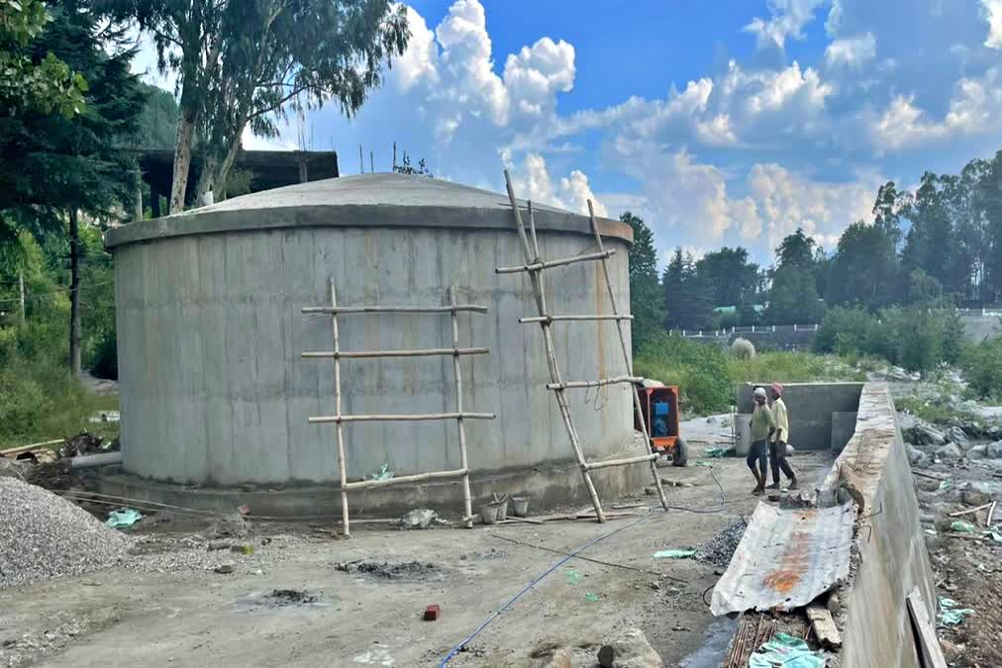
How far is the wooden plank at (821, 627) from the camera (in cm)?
436.3
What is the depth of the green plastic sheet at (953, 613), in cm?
836.7
